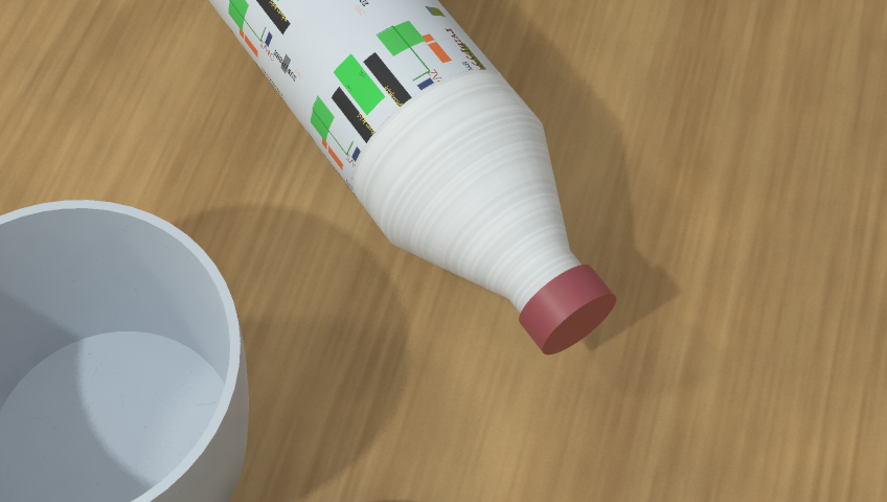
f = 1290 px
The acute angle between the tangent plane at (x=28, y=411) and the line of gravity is 90 deg.
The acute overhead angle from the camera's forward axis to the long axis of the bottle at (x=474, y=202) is 34 deg.
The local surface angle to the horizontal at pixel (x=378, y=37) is 6 deg.
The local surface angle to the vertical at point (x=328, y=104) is 35 deg.
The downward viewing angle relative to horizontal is 62 deg.
